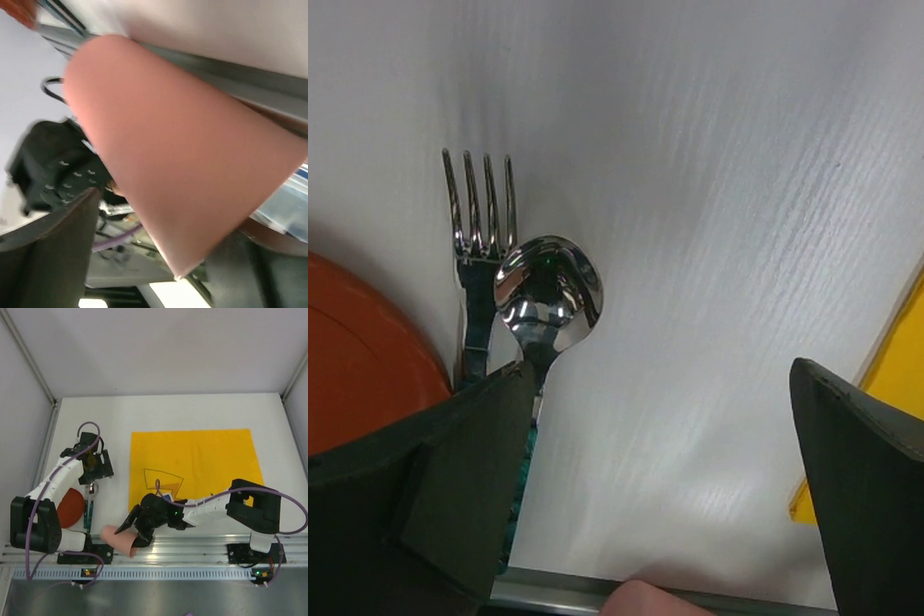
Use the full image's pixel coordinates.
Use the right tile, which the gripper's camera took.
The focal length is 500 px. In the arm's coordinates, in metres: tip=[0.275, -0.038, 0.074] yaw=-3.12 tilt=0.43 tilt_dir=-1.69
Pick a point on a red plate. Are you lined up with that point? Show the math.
Red plate: at (317, 346)
Where the gripper would land: (652, 289)
Offset right in the picture ≈ -0.144 m
Offset up in the picture ≈ -0.022 m
Picture right, in the arm's axes = (cos(yaw), sin(yaw)) = (cos(-3.12), sin(-3.12)) = (-1.000, -0.022)
Picture up, in the arm's axes = (-sin(yaw), cos(yaw)) = (0.022, -1.000)
Move = offset right × picture right + offset up × picture up = -0.144 × (-1.000, -0.022) + (-0.022) × (0.022, -1.000) = (0.144, 0.025) m
New position = tip + move = (0.275, -0.038) + (0.144, 0.025) = (0.419, -0.013) m
Distance to move = √(0.144² + 0.025²) = 0.146 m
Lined up (within 0.02 m)? 0.146 ≥ 0.02, so no
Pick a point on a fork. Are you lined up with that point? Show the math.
Fork: at (478, 220)
Where the gripper would land: (652, 289)
Offset right in the picture ≈ -0.064 m
Offset up in the picture ≈ 0.032 m
Picture right, in the arm's axes = (cos(yaw), sin(yaw)) = (cos(-3.12), sin(-3.12)) = (-1.000, -0.022)
Picture up, in the arm's axes = (-sin(yaw), cos(yaw)) = (0.022, -1.000)
Move = offset right × picture right + offset up × picture up = -0.064 × (-1.000, -0.022) + 0.032 × (0.022, -1.000) = (0.065, -0.031) m
New position = tip + move = (0.275, -0.038) + (0.065, -0.031) = (0.340, -0.069) m
Distance to move = √(0.065² + (-0.031)²) = 0.072 m
Lined up (within 0.02 m)? 0.072 ≥ 0.02, so no
